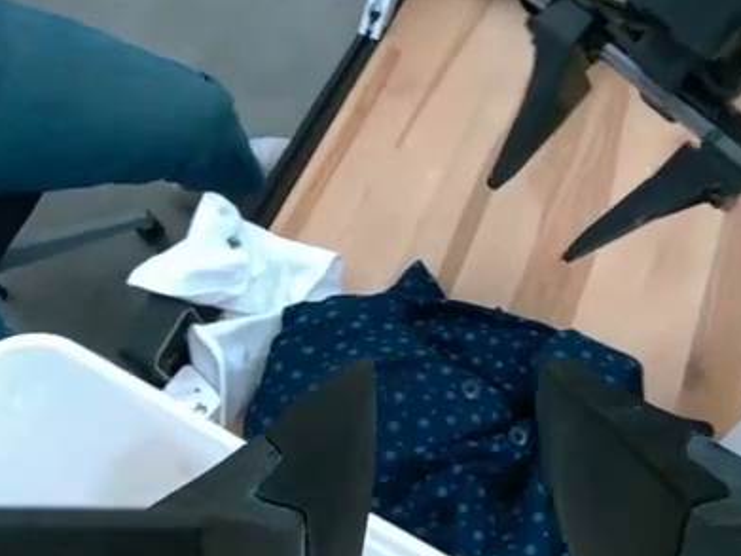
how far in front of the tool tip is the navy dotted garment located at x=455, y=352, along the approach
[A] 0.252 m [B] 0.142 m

A

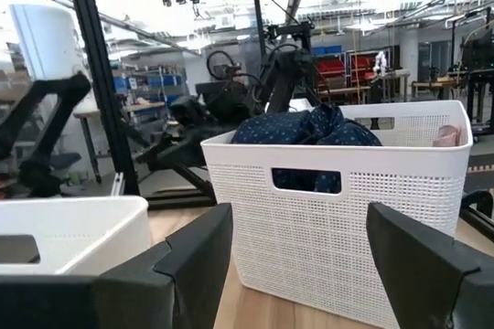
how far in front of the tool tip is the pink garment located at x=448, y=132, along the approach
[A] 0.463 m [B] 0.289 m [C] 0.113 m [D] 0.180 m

B

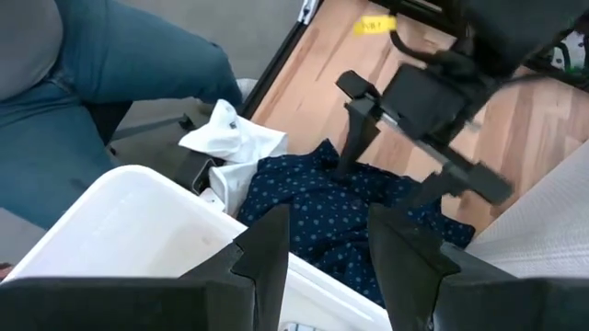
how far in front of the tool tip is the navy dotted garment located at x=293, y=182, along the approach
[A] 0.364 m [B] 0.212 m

B

